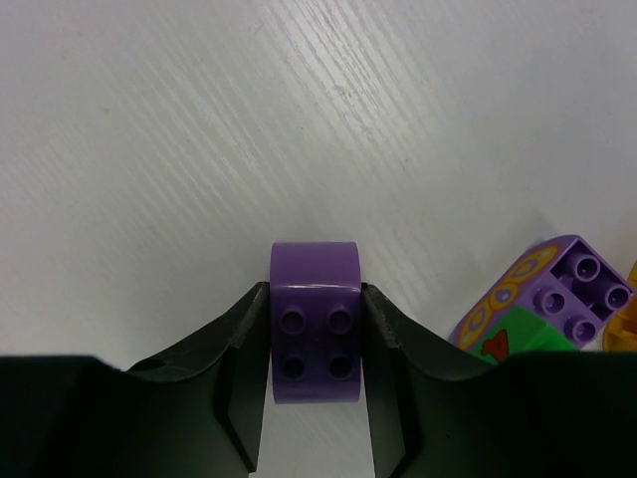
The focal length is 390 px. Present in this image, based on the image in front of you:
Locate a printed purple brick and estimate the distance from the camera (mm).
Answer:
(562, 289), 131 mm

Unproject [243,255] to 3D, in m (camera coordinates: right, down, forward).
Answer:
(-0.027, 0.007, 0.146)

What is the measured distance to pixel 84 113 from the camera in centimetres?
13.7

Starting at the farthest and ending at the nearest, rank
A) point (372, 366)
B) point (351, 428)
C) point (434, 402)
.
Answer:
point (351, 428), point (372, 366), point (434, 402)

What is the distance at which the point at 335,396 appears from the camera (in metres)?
0.135

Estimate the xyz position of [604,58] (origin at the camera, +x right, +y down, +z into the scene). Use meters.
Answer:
(0.104, -0.065, 0.140)

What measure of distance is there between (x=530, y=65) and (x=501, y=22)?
0.061 ft

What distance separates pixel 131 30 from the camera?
5.27 inches

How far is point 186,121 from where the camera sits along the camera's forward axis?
0.455 feet

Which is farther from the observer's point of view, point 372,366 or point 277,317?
point 277,317

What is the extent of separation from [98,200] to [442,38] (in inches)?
5.37

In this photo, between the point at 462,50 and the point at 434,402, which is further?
the point at 462,50

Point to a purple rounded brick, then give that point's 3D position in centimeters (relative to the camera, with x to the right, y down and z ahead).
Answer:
(316, 319), at (0.0, 2.7, 12.9)

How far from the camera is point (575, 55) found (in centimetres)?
13.9

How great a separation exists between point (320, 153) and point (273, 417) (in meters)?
0.105

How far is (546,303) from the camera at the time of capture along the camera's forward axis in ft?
0.436

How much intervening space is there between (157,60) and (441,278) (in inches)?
5.11

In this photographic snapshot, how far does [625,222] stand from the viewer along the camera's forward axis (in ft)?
0.489

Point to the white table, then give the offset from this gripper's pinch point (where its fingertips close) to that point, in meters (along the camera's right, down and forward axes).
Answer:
(149,119), offset (-0.059, -0.062, -0.011)

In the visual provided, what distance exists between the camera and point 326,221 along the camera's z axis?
14.5cm
